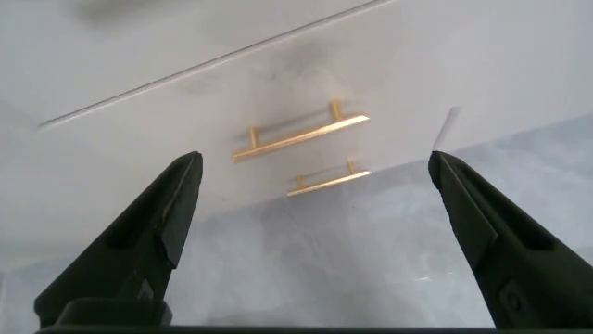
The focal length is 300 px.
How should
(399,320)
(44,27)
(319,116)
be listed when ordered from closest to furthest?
(44,27), (319,116), (399,320)

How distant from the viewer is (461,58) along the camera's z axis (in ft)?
1.228

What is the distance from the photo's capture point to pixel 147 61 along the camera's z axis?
0.263m

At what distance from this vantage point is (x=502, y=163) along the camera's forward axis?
69.6 cm

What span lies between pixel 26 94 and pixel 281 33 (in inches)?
9.00

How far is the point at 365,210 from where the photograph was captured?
75.0cm

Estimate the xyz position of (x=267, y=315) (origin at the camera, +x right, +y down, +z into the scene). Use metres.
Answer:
(-0.070, 0.380, 0.766)

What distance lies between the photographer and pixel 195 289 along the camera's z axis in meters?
0.839

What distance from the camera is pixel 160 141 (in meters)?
0.382

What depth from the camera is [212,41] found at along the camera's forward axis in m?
0.262

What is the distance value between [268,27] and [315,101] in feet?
0.451

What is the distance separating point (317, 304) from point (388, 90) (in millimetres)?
558

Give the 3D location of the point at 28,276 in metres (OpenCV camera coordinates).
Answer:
(-0.881, 0.367, 0.994)

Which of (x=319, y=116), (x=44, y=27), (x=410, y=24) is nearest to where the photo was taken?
(x=44, y=27)

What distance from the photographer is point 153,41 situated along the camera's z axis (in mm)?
246

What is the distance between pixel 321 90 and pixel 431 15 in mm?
137

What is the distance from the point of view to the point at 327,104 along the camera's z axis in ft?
1.307

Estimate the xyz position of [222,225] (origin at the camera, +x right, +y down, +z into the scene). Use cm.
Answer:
(-20.6, 17.1, 86.7)

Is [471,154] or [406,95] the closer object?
[406,95]

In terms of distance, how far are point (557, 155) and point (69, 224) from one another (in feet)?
3.492

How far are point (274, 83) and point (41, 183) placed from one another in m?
0.364

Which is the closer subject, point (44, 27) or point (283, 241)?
point (44, 27)

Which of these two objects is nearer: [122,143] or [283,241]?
[122,143]
